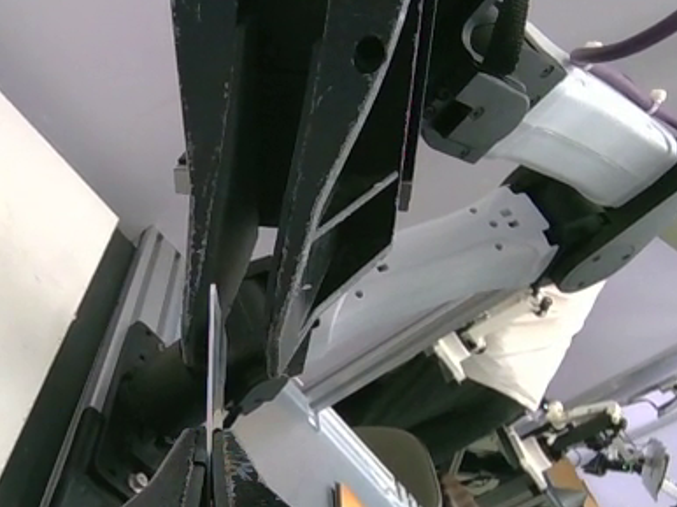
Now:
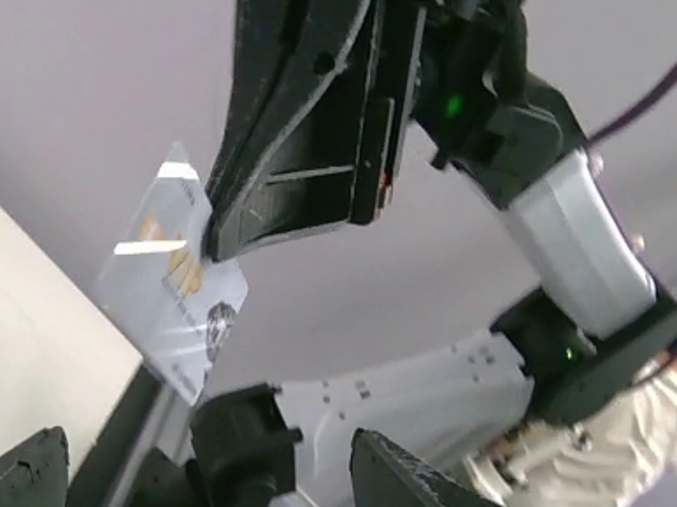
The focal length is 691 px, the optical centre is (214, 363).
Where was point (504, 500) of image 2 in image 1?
[461, 363]
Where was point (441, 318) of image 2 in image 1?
[442, 181]
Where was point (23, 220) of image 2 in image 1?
out of view
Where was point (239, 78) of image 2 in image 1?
moved
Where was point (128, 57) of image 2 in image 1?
out of view
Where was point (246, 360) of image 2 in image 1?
hidden
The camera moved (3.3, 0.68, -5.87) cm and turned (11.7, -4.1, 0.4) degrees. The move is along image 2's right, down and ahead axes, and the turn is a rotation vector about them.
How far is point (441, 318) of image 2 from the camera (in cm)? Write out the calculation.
In image 1: (442, 181)
Lens distortion: small
Without the rotation = (442, 181) rotated by (-11.7, 4.1, -0.4) degrees = (489, 322)
Parallax in x = 489 − 441 = 48 px
Pixels from centre = 489 − 214 = 275 px
Depth = (focal length × move right − pixels from centre × move ahead) / parallax = (691 × 3.3 − 275 × (-5.87)) / 48 = (2280.3 − (-1614.25)) / 48 = 3894.55 / 48 = 81.1 cm
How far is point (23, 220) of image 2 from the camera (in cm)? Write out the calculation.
In image 1: out of view, so can't triangulate
Estimated depth ≈ 80.1 cm
